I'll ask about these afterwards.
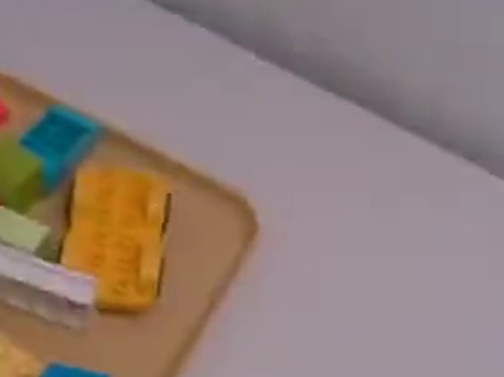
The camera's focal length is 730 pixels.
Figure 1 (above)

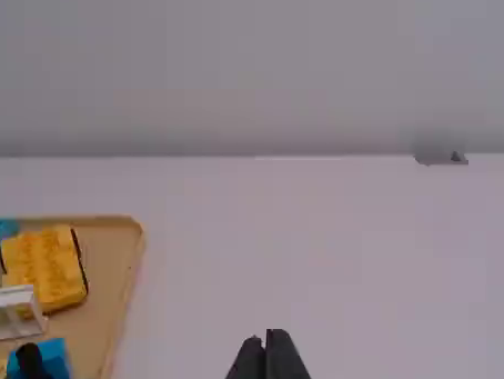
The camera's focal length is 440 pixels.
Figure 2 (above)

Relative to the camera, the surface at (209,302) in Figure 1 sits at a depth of 43.1 cm.
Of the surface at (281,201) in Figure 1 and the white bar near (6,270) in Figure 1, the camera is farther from the surface at (281,201) in Figure 1.
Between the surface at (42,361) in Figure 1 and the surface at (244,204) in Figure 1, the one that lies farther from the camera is the surface at (244,204) in Figure 1.
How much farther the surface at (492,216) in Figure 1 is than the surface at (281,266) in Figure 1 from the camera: 7.4 cm.
